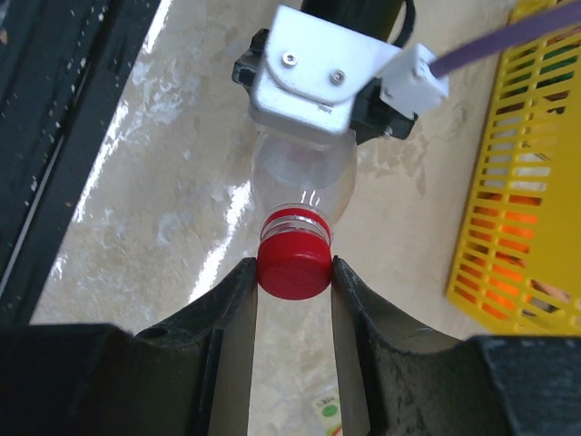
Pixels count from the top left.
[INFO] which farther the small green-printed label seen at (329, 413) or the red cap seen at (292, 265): the small green-printed label
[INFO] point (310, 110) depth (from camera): 14.2 cm
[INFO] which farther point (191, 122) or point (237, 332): point (191, 122)
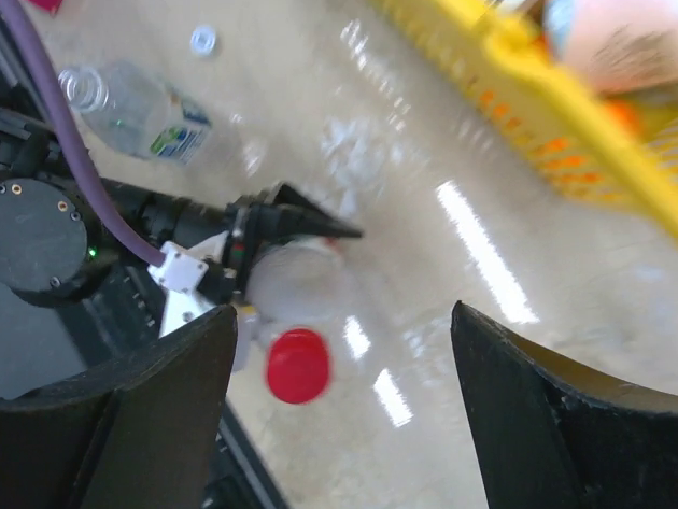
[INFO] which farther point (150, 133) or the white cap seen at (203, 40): the white cap seen at (203, 40)
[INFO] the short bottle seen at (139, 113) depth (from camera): 32.5 cm
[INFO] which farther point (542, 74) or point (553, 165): point (553, 165)
